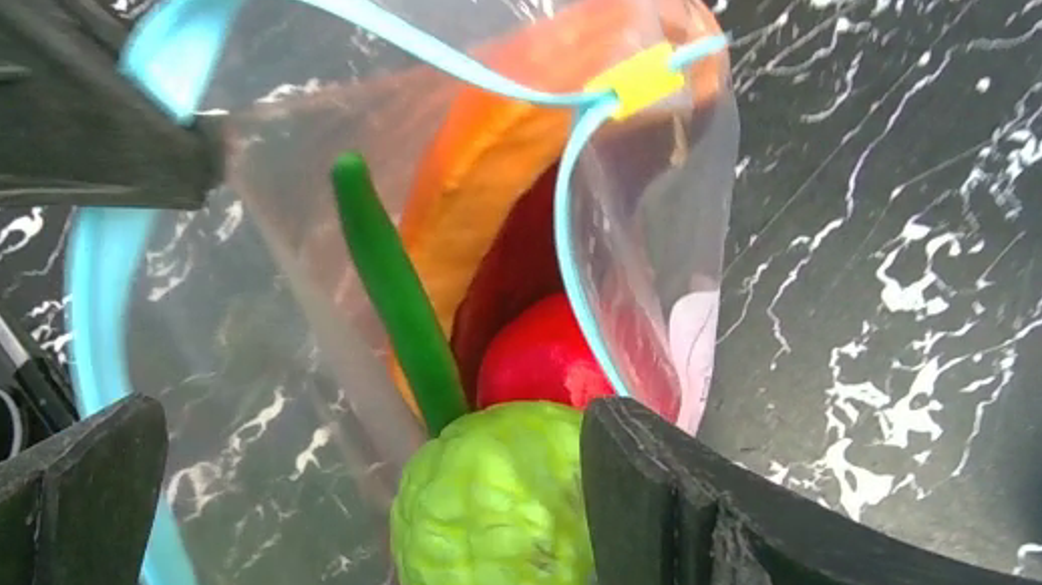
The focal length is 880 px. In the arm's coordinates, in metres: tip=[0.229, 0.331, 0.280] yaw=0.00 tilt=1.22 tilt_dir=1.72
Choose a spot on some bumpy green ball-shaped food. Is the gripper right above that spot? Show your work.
Bumpy green ball-shaped food: at (485, 521)
Going straight down, the gripper lands at: (612, 520)
Error right in the picture ~ 0.000 m
Error up in the picture ~ -0.014 m
Picture right, in the arm's axes = (cos(yaw), sin(yaw)) = (cos(0.00), sin(0.00)) = (1.000, 0.000)
Picture up, in the arm's axes = (-sin(yaw), cos(yaw)) = (0.000, 1.000)
Move = error right * picture right + error up * picture up = 0.000 * (1.000, 0.000) + (-0.014) * (0.000, 1.000) = (0.000, -0.014) m
New position = tip + move = (0.229, 0.331) + (0.000, -0.014) = (0.229, 0.317) m
Distance to move = sqrt(0.000**2 + (-0.014)**2) = 0.014 m
Lined up (within 0.02 m)? 0.014 < 0.02, so yes
